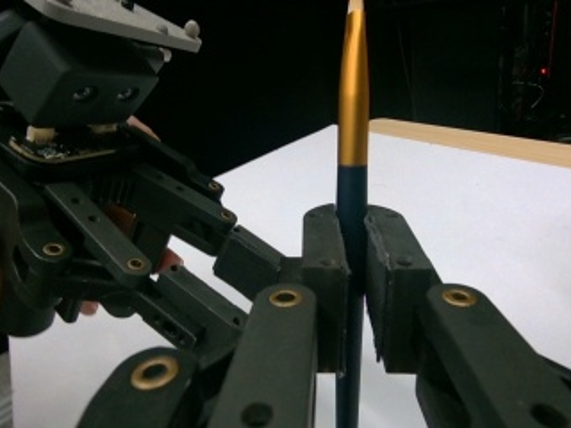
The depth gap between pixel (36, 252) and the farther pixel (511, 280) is 144 millimetres.
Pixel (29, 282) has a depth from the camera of 123 millimetres.
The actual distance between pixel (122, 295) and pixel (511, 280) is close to 256 millimetres.
